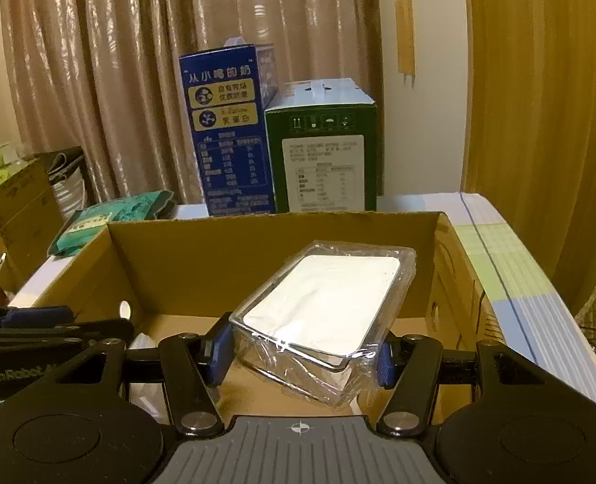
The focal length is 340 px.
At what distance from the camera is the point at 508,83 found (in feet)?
1.47

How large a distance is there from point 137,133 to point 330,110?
4.047ft

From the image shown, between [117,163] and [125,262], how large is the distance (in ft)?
4.05

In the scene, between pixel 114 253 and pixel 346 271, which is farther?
pixel 114 253

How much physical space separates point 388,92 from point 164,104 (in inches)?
33.83

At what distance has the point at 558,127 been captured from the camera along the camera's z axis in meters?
0.47

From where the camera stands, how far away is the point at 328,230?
0.949ft

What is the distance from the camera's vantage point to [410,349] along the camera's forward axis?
9.1 cm

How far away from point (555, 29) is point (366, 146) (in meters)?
0.45

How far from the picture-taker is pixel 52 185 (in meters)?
1.09

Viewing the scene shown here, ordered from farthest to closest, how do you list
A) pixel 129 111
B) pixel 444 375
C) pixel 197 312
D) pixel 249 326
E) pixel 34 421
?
pixel 129 111, pixel 197 312, pixel 249 326, pixel 444 375, pixel 34 421

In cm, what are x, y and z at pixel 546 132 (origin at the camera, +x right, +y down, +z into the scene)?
(45.9, -19.9, 48.1)

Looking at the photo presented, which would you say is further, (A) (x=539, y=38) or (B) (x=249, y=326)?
(A) (x=539, y=38)

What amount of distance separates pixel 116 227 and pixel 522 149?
0.65m

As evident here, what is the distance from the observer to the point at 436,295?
28.7 centimetres

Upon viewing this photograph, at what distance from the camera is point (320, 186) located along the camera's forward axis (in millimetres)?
394

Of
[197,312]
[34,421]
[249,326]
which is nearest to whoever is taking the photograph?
[34,421]

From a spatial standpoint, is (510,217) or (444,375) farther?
(510,217)

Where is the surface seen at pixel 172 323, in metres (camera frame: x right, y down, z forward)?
(-0.142, 0.093, 0.361)

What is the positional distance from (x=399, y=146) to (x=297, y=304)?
3.349 ft

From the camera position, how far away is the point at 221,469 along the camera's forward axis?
0.145 ft

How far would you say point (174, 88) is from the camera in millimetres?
1166

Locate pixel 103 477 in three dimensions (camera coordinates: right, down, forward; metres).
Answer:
(-0.030, 0.037, 0.037)
